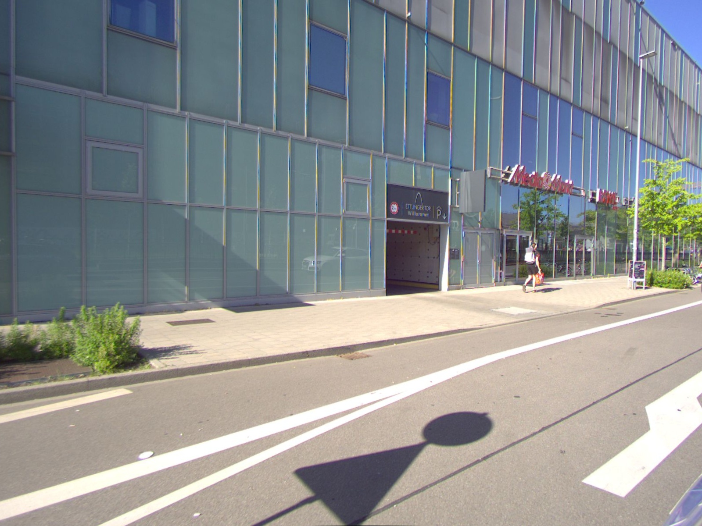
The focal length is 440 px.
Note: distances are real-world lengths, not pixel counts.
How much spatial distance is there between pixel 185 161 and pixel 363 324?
5657mm

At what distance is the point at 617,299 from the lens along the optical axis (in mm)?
14990

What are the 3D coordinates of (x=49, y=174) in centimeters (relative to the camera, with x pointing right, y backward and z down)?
(-600, -891, -170)

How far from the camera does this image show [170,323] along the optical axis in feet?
28.9

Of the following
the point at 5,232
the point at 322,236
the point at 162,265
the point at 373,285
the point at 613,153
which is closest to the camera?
the point at 5,232

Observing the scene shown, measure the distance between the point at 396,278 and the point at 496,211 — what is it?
5.21m

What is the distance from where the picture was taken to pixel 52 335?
20.4 ft

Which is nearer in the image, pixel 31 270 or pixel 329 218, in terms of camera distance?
pixel 31 270

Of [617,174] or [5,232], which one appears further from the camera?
[617,174]

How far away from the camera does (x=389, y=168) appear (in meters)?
14.5

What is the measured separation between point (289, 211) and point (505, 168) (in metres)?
10.8

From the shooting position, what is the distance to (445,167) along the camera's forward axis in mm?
16310

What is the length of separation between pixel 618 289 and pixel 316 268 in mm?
13283

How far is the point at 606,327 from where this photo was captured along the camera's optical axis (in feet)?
32.0

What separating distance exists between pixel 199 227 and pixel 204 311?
1.99 m

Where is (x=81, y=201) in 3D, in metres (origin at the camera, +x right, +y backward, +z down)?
(-5.59, -9.25, -1.23)

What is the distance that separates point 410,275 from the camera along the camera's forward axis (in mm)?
18904

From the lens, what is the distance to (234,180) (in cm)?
1128

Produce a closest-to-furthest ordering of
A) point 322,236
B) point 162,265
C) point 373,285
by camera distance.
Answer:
1. point 162,265
2. point 322,236
3. point 373,285

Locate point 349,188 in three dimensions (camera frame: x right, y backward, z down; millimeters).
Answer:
(-28, -13575, -2248)

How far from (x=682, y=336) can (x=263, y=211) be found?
32.6 ft

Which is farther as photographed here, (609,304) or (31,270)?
(609,304)

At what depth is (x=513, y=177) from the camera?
18.7 metres
